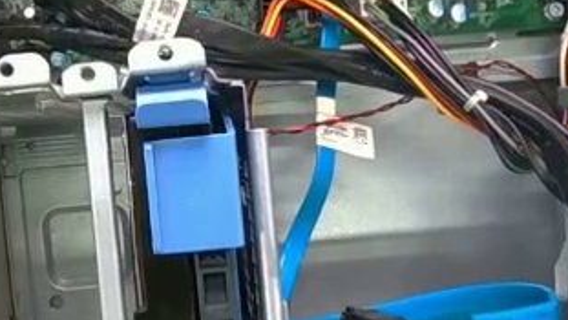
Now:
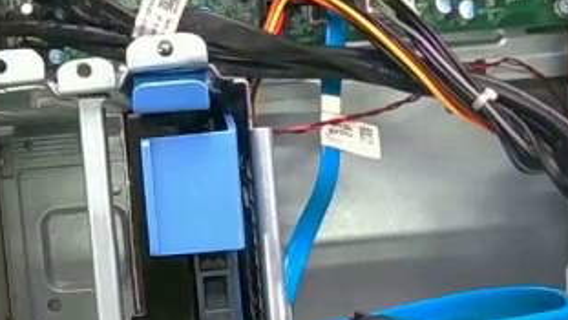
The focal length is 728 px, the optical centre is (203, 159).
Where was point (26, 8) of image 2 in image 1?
[29, 12]
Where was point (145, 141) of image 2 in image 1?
[147, 144]
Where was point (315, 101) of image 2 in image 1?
[310, 102]
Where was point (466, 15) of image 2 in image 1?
[458, 19]
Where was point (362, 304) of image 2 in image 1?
[355, 299]
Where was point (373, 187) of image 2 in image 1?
[367, 186]
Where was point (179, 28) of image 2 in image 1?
[179, 32]
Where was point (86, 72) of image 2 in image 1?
[90, 75]
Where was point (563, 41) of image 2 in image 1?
[553, 43]
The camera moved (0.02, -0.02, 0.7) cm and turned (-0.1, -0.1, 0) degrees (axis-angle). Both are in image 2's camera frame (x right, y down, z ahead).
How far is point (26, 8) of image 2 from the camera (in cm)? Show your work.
Match in image 1: (29, 12)
Lens distortion: small
Without the rotation = (29, 12) rotated by (0.1, 0.1, 0) degrees = (30, 11)
Parallax in x = 30 - 26 = 4 px, too small to triangulate
Estimated depth ≈ 28.5 cm
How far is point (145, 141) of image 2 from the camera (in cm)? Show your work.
Match in image 1: (147, 144)
Lens distortion: small
Without the rotation = (147, 144) rotated by (0.1, 0.1, 0) degrees = (148, 143)
Parallax in x = 148 - 145 = 3 px, too small to triangulate
Estimated depth ≈ 15.6 cm
